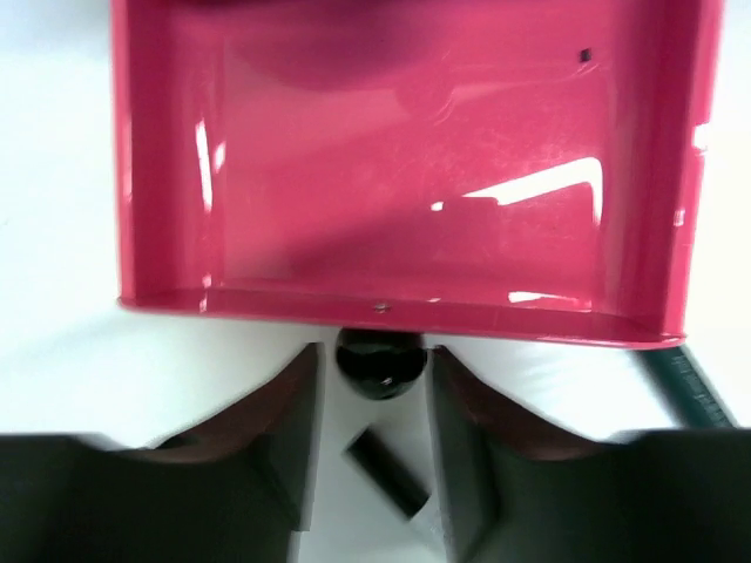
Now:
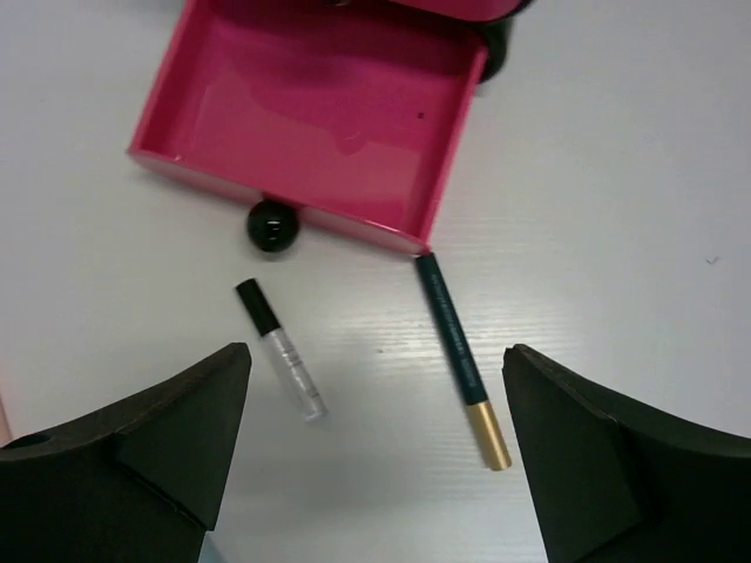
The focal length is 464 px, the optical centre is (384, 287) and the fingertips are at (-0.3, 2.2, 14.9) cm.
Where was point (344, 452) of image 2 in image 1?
out of view
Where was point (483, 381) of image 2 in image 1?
out of view
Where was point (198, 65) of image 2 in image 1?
[176, 103]
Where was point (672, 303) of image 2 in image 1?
out of view
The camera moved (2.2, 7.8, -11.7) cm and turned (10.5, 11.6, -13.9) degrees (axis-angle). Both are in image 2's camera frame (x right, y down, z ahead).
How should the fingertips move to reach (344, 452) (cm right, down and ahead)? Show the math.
Match in image 1: out of view, so can't triangulate
Depth ≈ 26.4 cm
Right of the camera = (x - centre x) * depth / focal length = (344 - 384) * 26.4 / 464 = -2.3 cm
Down from the camera = (y - centre y) * depth / focal length = (452 - 287) * 26.4 / 464 = 9.4 cm
From the fingertips = (right, down, depth) - fingertips = (-2.3, 9.4, 26.4) - (-0.3, 2.2, 14.9) = (-2.0, 7.2, 11.5) cm
Is that point where the fingertips would close? no
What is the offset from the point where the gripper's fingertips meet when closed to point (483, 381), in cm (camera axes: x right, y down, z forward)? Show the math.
Match in image 1: out of view, so can't triangulate
Depth ≈ 27.6 cm
Right of the camera = (x - centre x) * depth / focal length = (483 - 384) * 27.6 / 464 = 5.9 cm
Down from the camera = (y - centre y) * depth / focal length = (381 - 287) * 27.6 / 464 = 5.6 cm
From the fingertips = (right, down, depth) - fingertips = (5.9, 5.6, 27.6) - (-0.3, 2.2, 14.9) = (6.2, 3.4, 12.7) cm
Is that point where the fingertips would close? no
